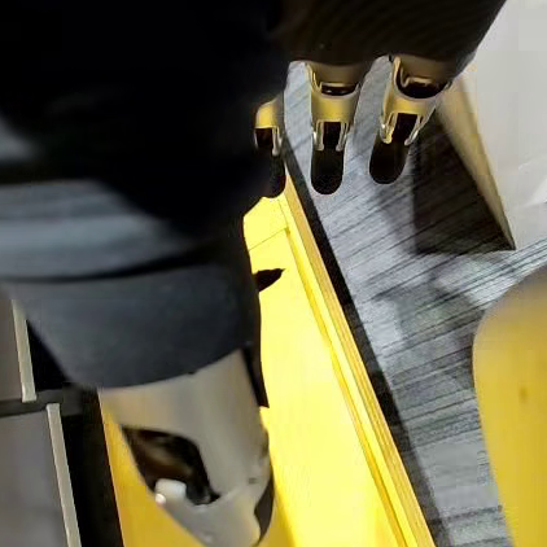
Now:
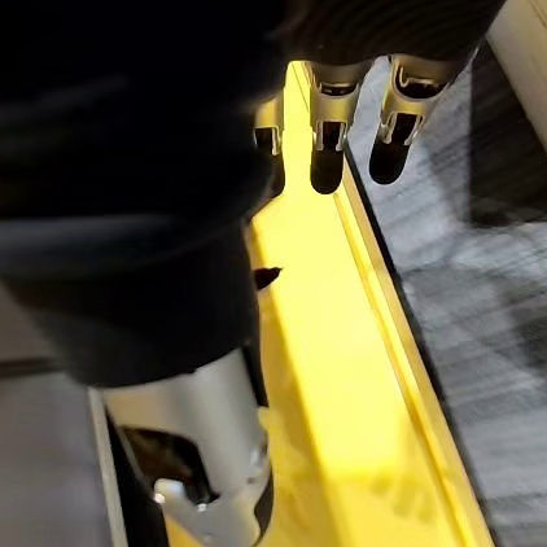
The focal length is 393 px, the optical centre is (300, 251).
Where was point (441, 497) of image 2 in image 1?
[390, 517]
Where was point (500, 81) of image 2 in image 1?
[438, 126]
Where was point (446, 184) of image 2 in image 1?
[393, 219]
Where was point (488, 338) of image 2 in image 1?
[437, 361]
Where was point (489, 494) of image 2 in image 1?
[444, 513]
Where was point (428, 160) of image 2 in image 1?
[377, 196]
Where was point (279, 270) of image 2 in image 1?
hidden
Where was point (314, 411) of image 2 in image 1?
[271, 441]
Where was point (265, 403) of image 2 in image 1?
on the gripper
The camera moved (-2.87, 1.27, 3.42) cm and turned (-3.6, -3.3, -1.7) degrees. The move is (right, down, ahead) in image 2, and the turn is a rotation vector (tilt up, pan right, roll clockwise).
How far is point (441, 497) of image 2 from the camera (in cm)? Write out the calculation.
Same point in image 1: (390, 517)
Lens distortion: small
Without the rotation = (390, 517) rotated by (3.6, 3.3, 1.7) degrees = (403, 489)
Parallax in x = 403 − 441 = -38 px
Pixels from centre = 403 − 300 = 103 px
Depth = (focal length × move right − pixels from centre × move ahead) / parallax = (393 × (-2.87) − 103 × 3.42) / (-38) = (-1127.91 − 352.26) / (-38) = -1480.17 / (-38) = 39.0 cm
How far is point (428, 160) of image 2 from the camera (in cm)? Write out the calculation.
Same point in image 1: (377, 196)
Lens distortion: small
Without the rotation = (377, 196) rotated by (3.6, 3.3, 1.7) degrees = (404, 172)
Parallax in x = 404 − 428 = -24 px
Pixels from centre = 404 − 300 = 104 px
Depth = (focal length × move right − pixels from centre × move ahead) / parallax = (393 × (-2.87) − 104 × 3.42) / (-24) = (-1127.91 − 355.68) / (-24) = -1483.59 / (-24) = 61.8 cm
